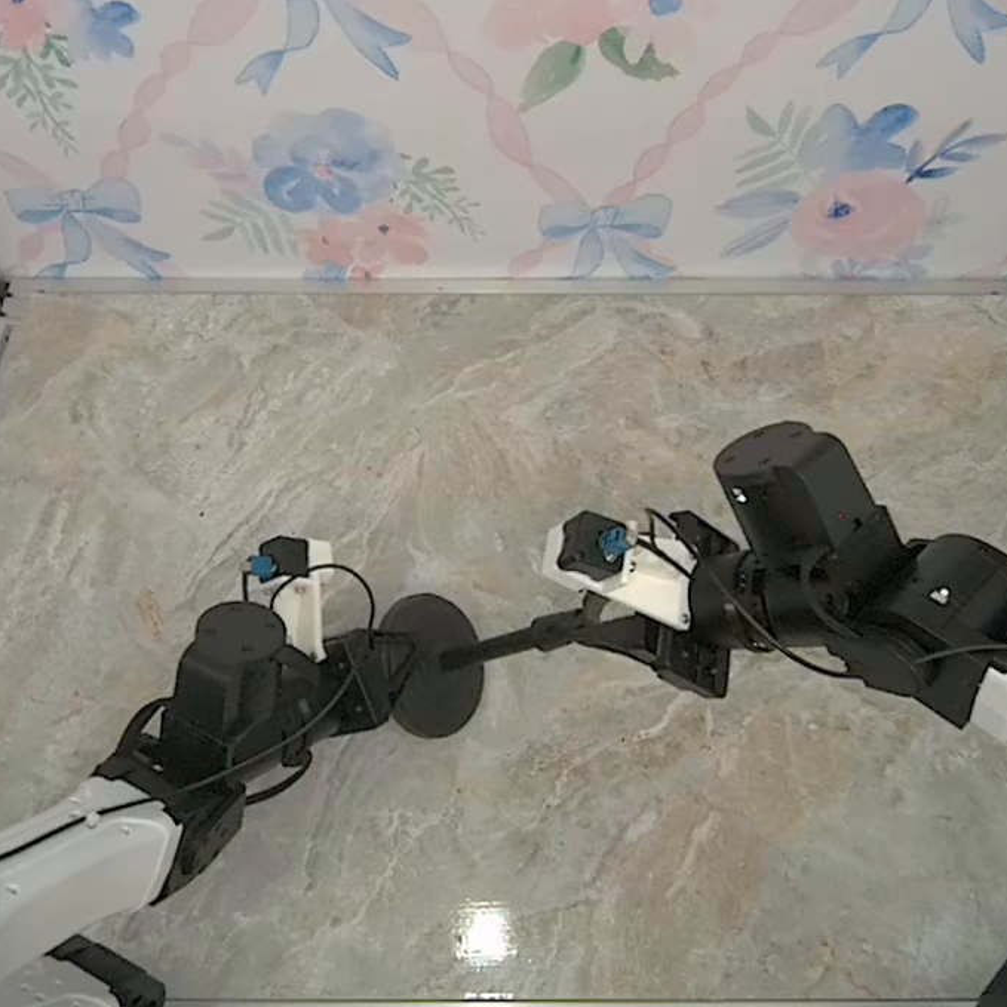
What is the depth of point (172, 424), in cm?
111.7
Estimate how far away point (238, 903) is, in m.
0.830
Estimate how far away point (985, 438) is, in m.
1.109
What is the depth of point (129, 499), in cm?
106.2
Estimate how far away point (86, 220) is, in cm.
119.9
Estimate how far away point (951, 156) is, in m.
1.137
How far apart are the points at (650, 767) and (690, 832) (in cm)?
5.8
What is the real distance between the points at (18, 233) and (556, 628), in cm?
78.2
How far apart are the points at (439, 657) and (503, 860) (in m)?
0.162
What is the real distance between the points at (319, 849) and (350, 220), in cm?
64.1
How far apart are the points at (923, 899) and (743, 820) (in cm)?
13.9
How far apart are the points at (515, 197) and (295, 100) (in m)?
0.251
